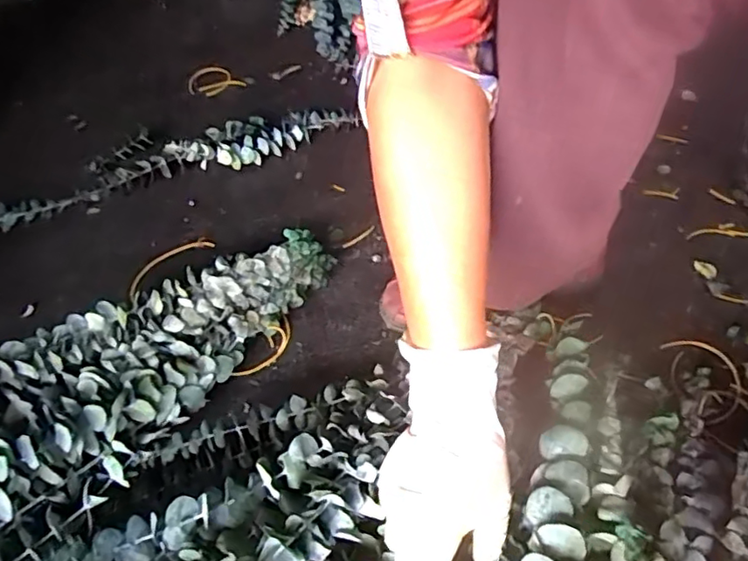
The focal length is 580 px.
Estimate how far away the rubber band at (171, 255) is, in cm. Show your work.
Opposite edges: (128, 294), (213, 241)
Physical size ≈ 11.2 cm
Apparent size = √((213 - 128)² + (294 - 241)²) = 100 px
Distance = focal length × physical size / apparent size = 580 × 11.2 / 100 = 65.0 cm
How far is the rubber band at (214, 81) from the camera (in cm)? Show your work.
Opposite edges: (189, 92), (241, 77)
Physical size ≈ 8.0 cm
Apparent size = √((241 - 189)² + (92 - 77)²) = 54 px
Distance = focal length × physical size / apparent size = 580 × 8.0 / 54 = 85.9 cm
